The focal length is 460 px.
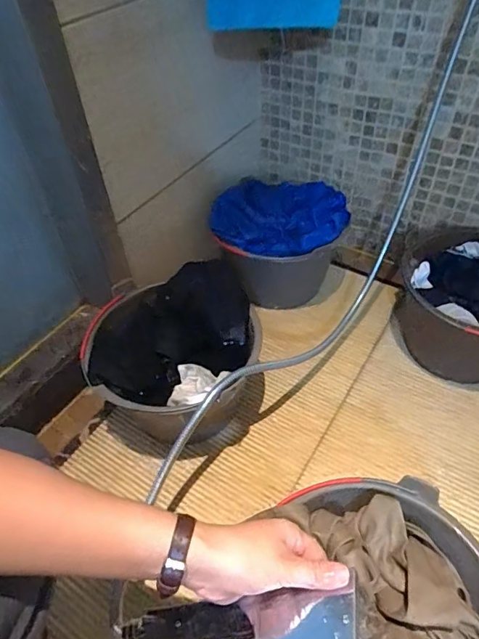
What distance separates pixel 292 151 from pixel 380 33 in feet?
0.978

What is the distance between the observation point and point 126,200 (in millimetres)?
740

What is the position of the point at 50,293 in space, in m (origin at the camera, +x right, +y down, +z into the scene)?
(-0.325, -0.044, 0.782)

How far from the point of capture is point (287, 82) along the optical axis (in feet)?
2.934

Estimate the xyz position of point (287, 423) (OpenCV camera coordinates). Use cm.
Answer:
(8.3, 18.2, 79.4)

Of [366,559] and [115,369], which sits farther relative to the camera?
[115,369]

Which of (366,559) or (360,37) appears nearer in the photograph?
(366,559)

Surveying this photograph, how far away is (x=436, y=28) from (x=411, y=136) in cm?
18.3

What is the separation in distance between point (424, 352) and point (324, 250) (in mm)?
270

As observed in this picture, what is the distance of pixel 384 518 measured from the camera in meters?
0.502

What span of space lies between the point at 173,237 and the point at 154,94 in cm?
25.5

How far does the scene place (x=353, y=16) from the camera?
0.739 meters

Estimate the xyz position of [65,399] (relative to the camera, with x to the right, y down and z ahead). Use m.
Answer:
(-0.312, 0.143, 0.817)

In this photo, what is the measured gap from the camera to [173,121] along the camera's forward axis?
0.778 meters

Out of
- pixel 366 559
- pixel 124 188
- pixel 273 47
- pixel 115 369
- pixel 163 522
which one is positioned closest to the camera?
pixel 163 522

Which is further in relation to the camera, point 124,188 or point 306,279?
point 306,279

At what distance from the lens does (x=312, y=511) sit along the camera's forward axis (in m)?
0.550

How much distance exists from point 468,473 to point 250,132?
77.0 cm

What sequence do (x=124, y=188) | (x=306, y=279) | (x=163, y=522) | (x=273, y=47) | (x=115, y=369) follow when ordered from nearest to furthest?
1. (x=163, y=522)
2. (x=115, y=369)
3. (x=124, y=188)
4. (x=273, y=47)
5. (x=306, y=279)

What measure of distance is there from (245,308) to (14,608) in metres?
0.478

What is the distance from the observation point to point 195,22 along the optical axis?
69.5 cm

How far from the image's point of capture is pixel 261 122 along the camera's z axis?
96.9 centimetres

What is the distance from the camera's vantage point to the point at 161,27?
643 millimetres
